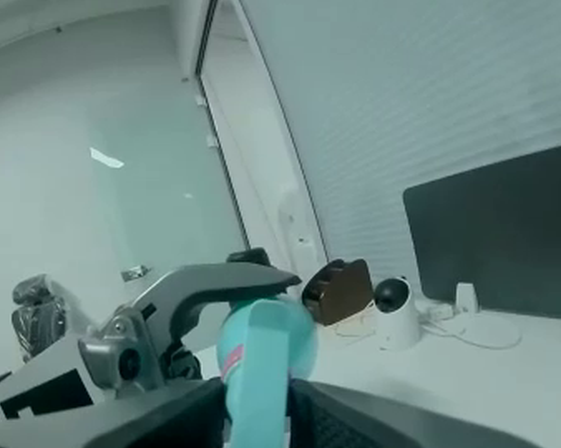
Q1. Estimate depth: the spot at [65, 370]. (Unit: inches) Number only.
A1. 3.4

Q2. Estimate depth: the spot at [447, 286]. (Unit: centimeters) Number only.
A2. 43.8

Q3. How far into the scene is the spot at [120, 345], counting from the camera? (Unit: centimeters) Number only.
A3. 10.7

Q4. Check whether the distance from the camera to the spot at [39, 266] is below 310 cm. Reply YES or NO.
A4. YES

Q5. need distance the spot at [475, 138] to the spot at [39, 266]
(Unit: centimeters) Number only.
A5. 228.1

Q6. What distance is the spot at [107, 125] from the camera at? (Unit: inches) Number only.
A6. 63.2

